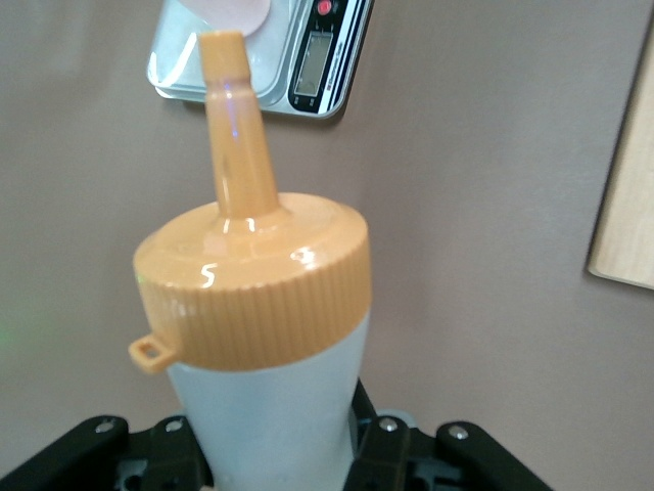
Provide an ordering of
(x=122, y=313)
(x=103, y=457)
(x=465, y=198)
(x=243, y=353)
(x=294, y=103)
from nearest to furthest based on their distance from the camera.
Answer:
(x=243, y=353), (x=103, y=457), (x=465, y=198), (x=294, y=103), (x=122, y=313)

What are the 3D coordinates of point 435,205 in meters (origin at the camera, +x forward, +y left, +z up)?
(0.307, -0.083, 0.033)

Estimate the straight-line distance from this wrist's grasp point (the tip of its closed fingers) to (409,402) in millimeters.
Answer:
163

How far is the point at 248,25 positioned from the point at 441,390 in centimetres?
32.9

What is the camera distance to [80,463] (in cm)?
9.4

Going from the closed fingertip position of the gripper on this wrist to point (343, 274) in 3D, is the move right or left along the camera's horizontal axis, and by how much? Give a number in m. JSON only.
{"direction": "right", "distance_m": 0.022}

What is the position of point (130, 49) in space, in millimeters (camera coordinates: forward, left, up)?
(437, 222, 221)

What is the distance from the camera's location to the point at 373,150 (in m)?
0.329

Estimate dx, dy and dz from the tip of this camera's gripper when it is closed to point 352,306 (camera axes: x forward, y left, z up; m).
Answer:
(0.153, -0.029, 0.012)

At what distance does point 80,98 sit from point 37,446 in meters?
0.392

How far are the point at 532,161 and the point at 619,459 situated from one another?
0.205 meters

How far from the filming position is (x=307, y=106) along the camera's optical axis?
33.0 cm

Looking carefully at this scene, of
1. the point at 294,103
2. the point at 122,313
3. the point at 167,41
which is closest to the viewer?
the point at 294,103

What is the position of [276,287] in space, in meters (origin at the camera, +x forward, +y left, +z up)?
(0.072, 0.010, -0.007)

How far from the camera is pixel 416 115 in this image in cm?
32.0

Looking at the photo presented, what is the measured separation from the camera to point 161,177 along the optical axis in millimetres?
403

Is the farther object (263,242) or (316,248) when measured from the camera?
(316,248)

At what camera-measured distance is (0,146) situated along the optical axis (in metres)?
0.497

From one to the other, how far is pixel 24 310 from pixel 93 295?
0.361 ft

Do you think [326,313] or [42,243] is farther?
[42,243]

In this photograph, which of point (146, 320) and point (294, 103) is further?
point (146, 320)

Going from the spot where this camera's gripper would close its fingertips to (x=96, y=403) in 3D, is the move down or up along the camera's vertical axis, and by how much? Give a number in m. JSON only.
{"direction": "down", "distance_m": 0.101}

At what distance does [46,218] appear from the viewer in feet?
1.496

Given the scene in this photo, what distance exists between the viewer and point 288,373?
0.260 ft

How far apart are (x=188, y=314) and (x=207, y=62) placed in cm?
4.8

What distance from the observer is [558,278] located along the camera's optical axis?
273 mm

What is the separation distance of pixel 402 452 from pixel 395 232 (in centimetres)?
22.8
